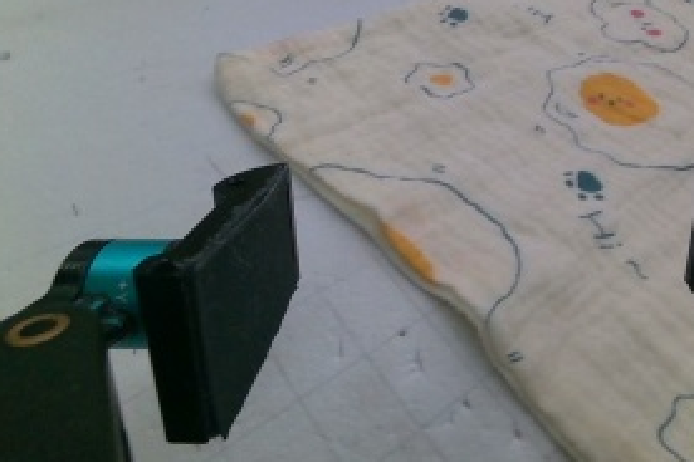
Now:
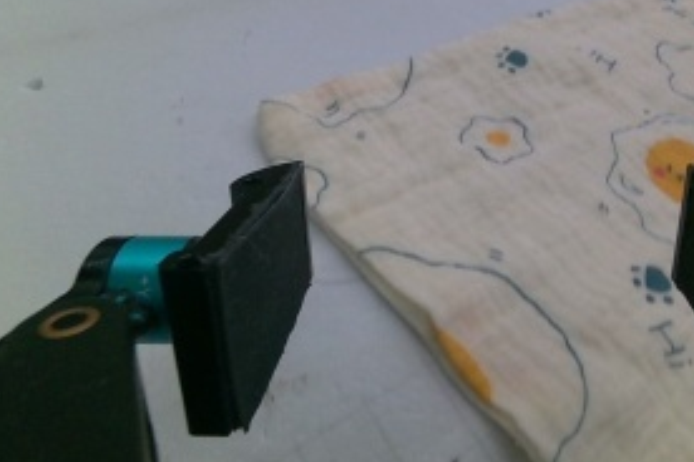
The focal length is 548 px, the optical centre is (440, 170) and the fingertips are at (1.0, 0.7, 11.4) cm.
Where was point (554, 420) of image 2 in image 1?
[490, 287]
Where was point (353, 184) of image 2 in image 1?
[305, 118]
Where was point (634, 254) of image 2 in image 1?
[568, 163]
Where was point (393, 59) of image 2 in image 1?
[343, 20]
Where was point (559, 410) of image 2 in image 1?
[495, 279]
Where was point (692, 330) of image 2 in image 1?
[621, 220]
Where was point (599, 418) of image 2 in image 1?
[532, 283]
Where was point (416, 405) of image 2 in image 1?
[365, 290]
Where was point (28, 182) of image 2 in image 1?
out of view
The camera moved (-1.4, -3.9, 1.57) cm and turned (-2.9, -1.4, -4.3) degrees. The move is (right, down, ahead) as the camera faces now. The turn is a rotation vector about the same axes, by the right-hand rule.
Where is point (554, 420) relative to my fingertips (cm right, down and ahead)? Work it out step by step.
Match in image 1: (490, 287)
Lens distortion: small
Corrected for the turn = (490, 287) rotated by (2.9, 1.4, 4.3) degrees = (495, 262)
Disparity in y = 262 - 420 = -158 px
Pixels from centre = 262 - 170 = 92 px
Depth = (focal length · move down - pixels from centre · move ahead) / disparity = (548 · (-3.9) - 92 · 1.57) / (-158) = (-2137.2 - 144.44) / (-158) = -2281.64 / (-158) = 14.4 cm
Right of the camera = (x - centre x) · depth / focal length = (554 - 440) · 14.4 / 548 = 3.0 cm
Down from the camera = (y - centre y) · depth / focal length = (420 - 170) · 14.4 / 548 = 6.6 cm
From the fingertips = (right, down, depth) - fingertips = (3.0, 6.6, 14.4) - (1.0, 0.7, 11.4) = (2.0, 5.9, 3.0) cm
If I closed now, would that point be between the fingertips? no
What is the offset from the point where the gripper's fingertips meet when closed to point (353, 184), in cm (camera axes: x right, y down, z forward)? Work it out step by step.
Match in image 1: (305, 118)
Lens distortion: small
Corrected for the turn = (305, 118) rotated by (2.9, 1.4, 4.3) degrees = (324, 81)
Disparity in y = 81 - 184 = -103 px
Pixels from centre = 81 - 170 = -89 px
Depth = (focal length · move down - pixels from centre · move ahead) / disparity = (548 · (-3.9) - (-89) · 1.57) / (-103) = (-2137.2 - (-139.73)) / (-103) = -1997.47 / (-103) = 19.4 cm
Right of the camera = (x - centre x) · depth / focal length = (353 - 440) · 19.4 / 548 = -3.1 cm
Down from the camera = (y - centre y) · depth / focal length = (184 - 170) · 19.4 / 548 = 0.5 cm
From the fingertips = (right, down, depth) - fingertips = (-3.1, 0.5, 19.4) - (1.0, 0.7, 11.4) = (-4.1, -0.2, 8.0) cm
If I closed now, would that point be between the fingertips? no
